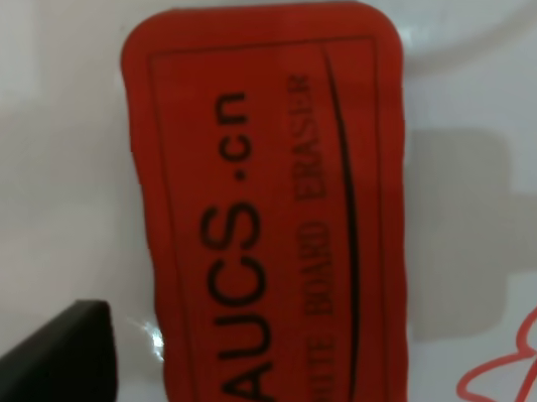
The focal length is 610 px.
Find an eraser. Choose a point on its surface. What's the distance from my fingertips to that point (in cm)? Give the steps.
Where the fingertips would meet: at (323, 322), depth ≈ 12.0 cm
Eraser: at (263, 210), depth ≈ 12.3 cm
Forward = object depth − fingertip depth = 12.3 − 12.0 = 0.3 cm
Right of the fingertips ≈ -1.2 cm
Down from the fingertips ≈ -2.2 cm
Distance = √(forward² + right² + down²) = √(0.3² + (-1.2)² + (-2.2)²) = 2.5 cm
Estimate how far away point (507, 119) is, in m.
0.141
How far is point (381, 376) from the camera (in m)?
0.134
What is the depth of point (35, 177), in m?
0.139
